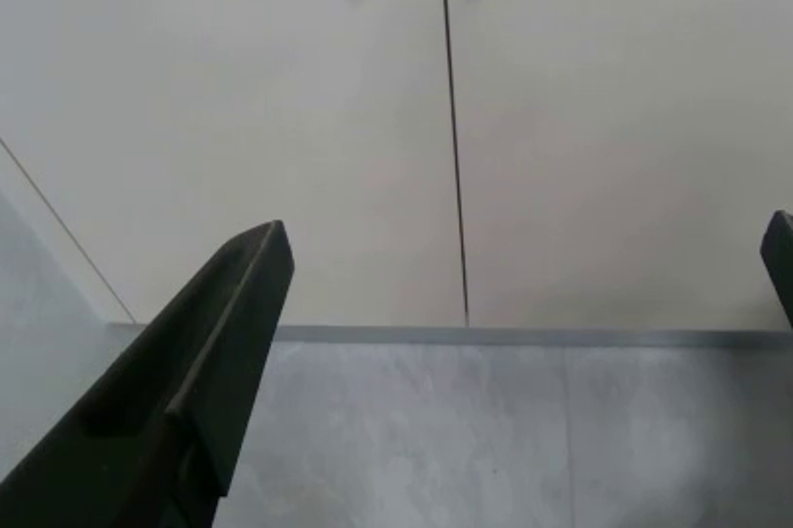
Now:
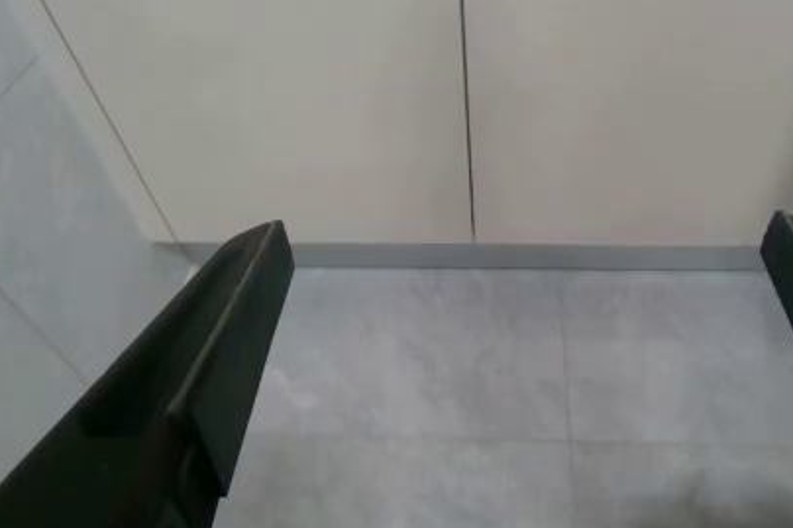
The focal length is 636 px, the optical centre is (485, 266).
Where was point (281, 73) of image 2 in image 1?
[242, 157]
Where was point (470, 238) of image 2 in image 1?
[462, 320]
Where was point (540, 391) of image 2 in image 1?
[542, 495]
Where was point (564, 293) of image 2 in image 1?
[568, 374]
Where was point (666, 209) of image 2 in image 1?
[685, 295]
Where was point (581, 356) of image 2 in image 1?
[588, 451]
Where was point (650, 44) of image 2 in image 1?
[674, 129]
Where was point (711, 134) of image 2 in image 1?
[740, 222]
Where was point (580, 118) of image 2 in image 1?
[589, 206]
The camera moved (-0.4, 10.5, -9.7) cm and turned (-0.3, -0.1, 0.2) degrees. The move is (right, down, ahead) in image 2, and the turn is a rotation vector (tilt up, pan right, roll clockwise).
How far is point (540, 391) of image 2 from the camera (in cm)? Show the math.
In image 1: (542, 495)
Lens distortion: small
Corrected for the turn = (542, 495) rotated by (0.3, 0.1, -0.2) degrees = (544, 491)
Parallax in y = 491 - 391 = 100 px
Pixels from centre = 491 - 266 = 225 px
Depth = (focal length · move down - pixels from centre · move ahead) / parallax = (636 · 10.5 - 225 · (-9.7)) / 100 = (6678 - (-2182.5)) / 100 = 8860.5 / 100 = 88.6 cm
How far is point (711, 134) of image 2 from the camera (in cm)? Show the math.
In image 1: (740, 222)
Lens distortion: small
Corrected for the turn = (740, 222) rotated by (0.3, 0.1, -0.2) degrees = (741, 218)
Parallax in y = 218 - 134 = 84 px
Pixels from centre = 218 - 266 = -48 px
Depth = (focal length · move down - pixels from centre · move ahead) / parallax = (636 · 10.5 - (-48) · (-9.7)) / 84 = (6678 - 465.6) / 84 = 6212.4 / 84 = 74.0 cm
